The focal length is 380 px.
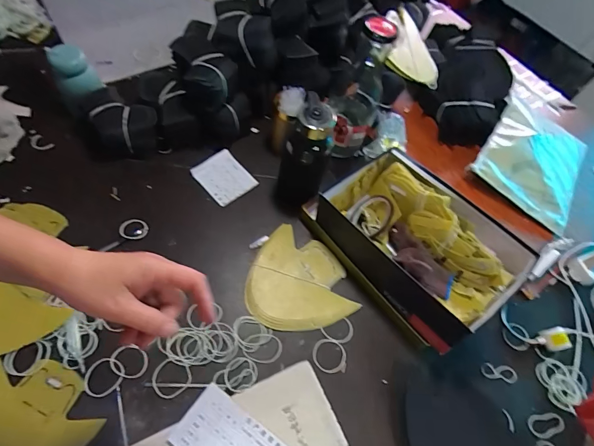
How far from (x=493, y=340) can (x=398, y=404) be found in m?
0.22

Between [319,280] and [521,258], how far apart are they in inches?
13.70

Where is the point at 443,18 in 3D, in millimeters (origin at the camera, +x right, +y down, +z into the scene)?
(439, -612, 1129)

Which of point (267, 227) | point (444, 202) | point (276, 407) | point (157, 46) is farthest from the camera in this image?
point (157, 46)

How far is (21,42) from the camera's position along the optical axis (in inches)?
33.53

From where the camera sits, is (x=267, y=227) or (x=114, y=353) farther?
(x=267, y=227)

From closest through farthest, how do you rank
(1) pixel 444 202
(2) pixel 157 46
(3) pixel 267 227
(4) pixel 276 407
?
(4) pixel 276 407 → (1) pixel 444 202 → (3) pixel 267 227 → (2) pixel 157 46

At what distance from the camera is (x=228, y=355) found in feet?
2.00

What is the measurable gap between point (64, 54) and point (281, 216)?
0.50 m

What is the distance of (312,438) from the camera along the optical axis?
22.35 inches

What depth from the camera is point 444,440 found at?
0.59 meters

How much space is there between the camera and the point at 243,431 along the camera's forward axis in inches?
21.70

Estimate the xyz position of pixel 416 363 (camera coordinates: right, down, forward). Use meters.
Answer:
(0.203, 0.238, 0.640)

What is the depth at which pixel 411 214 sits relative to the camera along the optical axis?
69.8cm

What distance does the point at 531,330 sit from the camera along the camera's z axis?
732mm

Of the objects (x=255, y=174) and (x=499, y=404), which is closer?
(x=499, y=404)

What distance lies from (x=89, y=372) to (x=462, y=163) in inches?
33.26

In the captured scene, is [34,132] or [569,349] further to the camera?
[34,132]

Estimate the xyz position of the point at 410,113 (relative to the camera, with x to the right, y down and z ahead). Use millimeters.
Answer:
(287, -277, 955)

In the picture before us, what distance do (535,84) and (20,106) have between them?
4.242 feet

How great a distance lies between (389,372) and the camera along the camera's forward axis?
0.63 meters

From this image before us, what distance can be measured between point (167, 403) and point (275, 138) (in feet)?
1.77

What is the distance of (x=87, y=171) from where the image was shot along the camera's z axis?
0.75 metres
